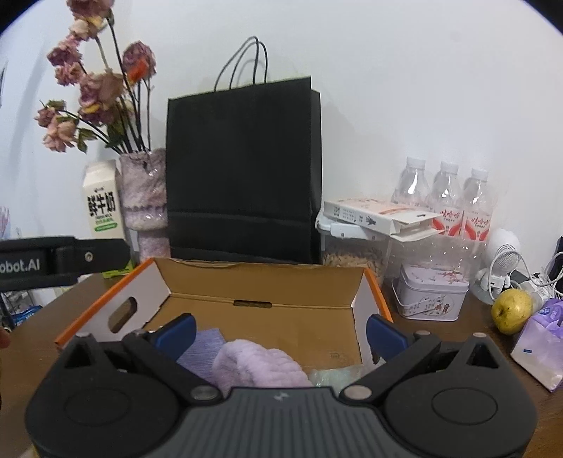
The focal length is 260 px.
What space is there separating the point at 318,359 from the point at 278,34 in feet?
1.73

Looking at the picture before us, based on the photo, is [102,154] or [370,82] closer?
[370,82]

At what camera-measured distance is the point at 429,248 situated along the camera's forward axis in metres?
0.38

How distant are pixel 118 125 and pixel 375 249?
0.47 meters

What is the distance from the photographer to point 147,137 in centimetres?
42.4

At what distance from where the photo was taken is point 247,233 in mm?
392

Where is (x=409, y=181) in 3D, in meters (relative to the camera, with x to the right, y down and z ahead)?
(0.208, -0.119, 0.380)

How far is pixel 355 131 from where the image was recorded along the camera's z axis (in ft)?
1.29

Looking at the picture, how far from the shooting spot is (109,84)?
27.4 centimetres

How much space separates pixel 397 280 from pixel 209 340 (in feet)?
0.97

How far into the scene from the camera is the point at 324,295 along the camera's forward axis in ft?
1.21

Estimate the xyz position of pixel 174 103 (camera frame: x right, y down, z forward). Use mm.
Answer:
(-178, -247, 352)

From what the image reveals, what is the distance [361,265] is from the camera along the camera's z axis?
365 millimetres

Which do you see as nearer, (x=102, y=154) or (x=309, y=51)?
(x=309, y=51)

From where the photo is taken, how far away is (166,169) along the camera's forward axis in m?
0.39

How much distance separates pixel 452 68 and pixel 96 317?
651mm

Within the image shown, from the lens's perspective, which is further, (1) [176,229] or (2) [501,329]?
(1) [176,229]
